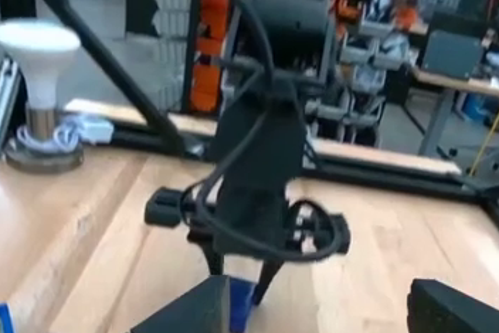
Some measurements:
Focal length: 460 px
Determine how far the end effector tips are from the blue block at pixel (240, 285). I need it in metres. Answer in JSON. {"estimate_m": 0.324}
